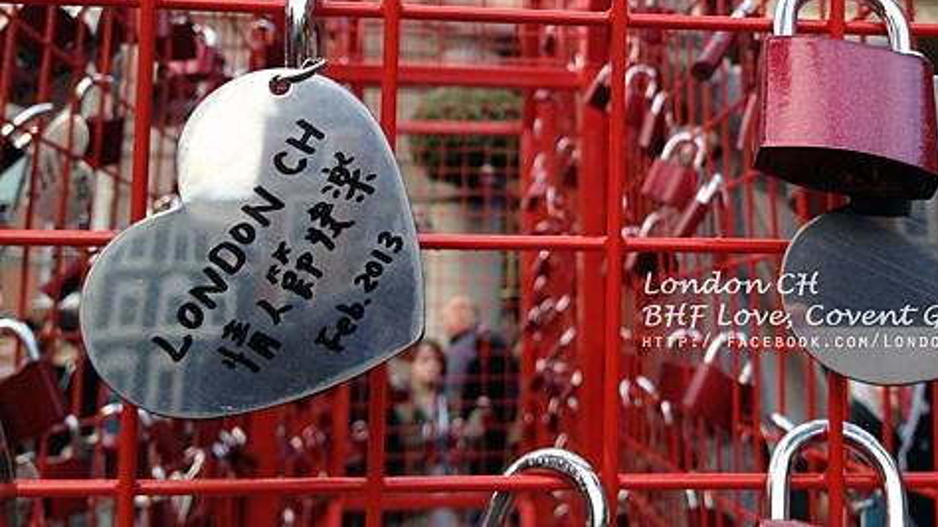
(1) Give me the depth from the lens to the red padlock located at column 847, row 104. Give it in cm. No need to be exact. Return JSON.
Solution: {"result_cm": 38}
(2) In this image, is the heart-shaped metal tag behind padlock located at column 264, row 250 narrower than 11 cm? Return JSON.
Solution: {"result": true}
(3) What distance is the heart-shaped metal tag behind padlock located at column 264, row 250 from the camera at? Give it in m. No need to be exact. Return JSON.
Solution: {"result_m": 0.38}
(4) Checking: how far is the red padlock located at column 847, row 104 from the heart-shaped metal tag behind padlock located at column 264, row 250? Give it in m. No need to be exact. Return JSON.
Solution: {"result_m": 0.13}
